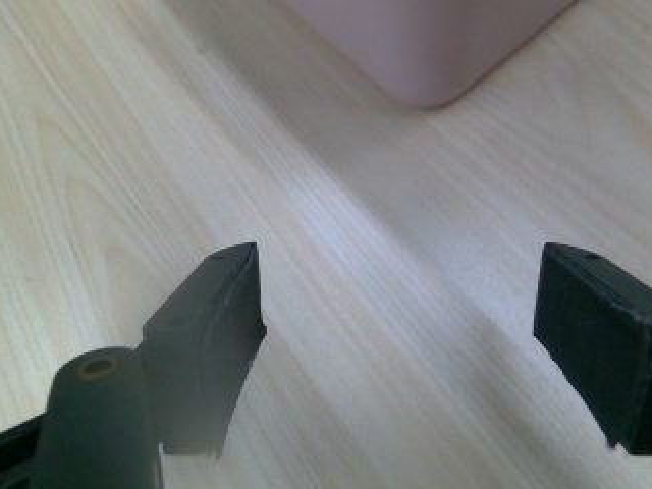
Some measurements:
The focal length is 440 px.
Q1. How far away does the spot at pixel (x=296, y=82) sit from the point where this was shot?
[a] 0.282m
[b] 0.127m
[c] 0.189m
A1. c

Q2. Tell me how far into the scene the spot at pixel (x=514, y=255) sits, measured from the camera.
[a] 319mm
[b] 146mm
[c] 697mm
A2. b

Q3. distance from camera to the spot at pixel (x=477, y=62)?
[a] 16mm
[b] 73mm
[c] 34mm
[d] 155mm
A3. d

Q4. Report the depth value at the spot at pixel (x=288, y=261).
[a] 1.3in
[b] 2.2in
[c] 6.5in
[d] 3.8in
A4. c

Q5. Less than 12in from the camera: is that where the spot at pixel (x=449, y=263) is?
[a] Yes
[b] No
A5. a

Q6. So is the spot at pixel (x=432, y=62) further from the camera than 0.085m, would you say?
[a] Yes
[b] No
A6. a

